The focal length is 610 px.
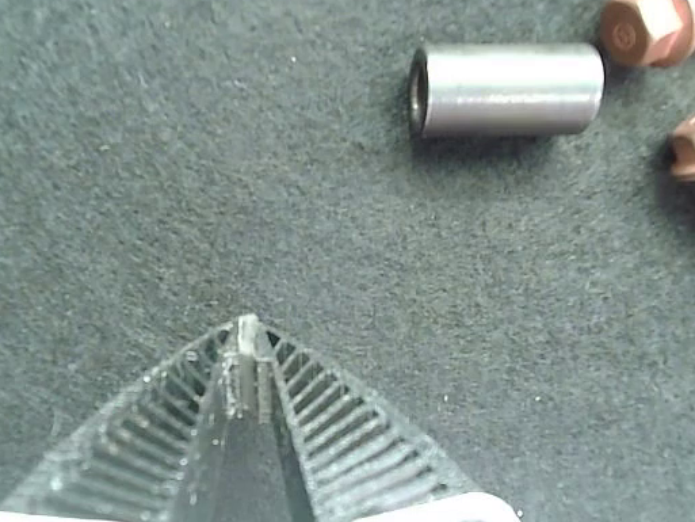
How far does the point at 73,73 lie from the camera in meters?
0.116

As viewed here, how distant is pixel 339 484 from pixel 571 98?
7.5cm

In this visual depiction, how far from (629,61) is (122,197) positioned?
0.098 metres

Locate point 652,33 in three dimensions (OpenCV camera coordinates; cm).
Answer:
(5.2, -3.9, 10.9)

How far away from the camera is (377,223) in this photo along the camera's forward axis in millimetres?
121

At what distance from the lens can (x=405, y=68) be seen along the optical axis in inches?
4.74

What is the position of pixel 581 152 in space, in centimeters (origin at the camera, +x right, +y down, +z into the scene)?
(4.7, -2.2, 12.7)

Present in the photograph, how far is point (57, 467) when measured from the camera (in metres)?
0.082

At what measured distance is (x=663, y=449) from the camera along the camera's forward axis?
5.13 inches

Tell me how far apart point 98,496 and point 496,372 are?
3.09 inches

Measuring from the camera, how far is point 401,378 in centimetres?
12.4

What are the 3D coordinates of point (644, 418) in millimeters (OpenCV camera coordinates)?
(60, 32, 130)

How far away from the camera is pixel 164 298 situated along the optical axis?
0.119m

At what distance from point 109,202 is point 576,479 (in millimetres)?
108

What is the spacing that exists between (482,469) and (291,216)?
6.3 cm

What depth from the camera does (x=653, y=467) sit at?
5.13 inches

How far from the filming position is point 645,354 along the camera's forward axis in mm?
129

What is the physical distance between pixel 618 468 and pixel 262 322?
0.257 ft
